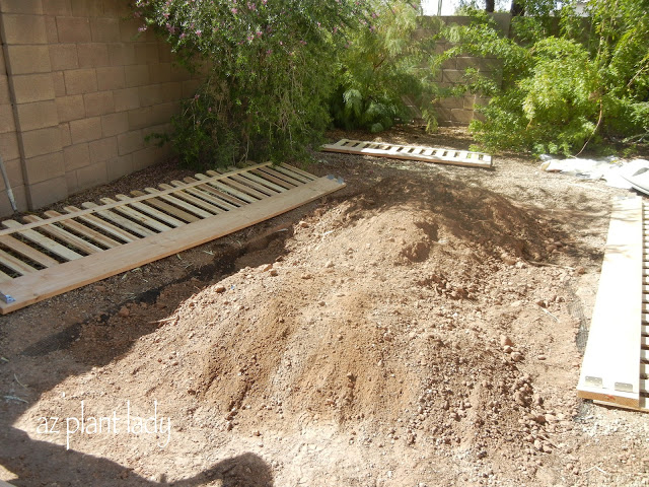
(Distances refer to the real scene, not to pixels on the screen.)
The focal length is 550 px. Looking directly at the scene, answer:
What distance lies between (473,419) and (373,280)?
1302 mm

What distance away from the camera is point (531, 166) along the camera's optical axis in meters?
7.21

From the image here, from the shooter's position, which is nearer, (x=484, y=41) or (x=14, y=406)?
(x=14, y=406)

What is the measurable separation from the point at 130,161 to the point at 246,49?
6.14ft

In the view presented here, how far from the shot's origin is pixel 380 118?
8.82 m

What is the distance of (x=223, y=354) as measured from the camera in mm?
2938

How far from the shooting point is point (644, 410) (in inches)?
109

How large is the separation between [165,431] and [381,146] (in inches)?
232

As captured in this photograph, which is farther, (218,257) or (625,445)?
(218,257)

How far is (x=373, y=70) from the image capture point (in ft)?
27.7

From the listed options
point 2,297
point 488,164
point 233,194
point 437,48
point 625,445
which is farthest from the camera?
point 437,48

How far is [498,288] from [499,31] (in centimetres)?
571

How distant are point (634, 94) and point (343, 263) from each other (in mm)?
5346

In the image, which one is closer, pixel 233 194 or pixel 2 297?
pixel 2 297

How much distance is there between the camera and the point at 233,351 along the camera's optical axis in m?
2.95

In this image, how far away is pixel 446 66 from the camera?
9.22 m

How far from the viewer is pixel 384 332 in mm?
3033

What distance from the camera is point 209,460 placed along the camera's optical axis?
2.40 meters

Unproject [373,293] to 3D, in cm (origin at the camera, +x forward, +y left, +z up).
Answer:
(345, -31, -32)

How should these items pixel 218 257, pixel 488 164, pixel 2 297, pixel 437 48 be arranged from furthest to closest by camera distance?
pixel 437 48 > pixel 488 164 > pixel 218 257 > pixel 2 297

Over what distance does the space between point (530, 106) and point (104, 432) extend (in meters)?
6.35

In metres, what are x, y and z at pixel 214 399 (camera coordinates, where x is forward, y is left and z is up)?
(2.74, 0.55, -0.78)

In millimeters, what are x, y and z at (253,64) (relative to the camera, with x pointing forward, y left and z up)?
(5387, 703, 1761)
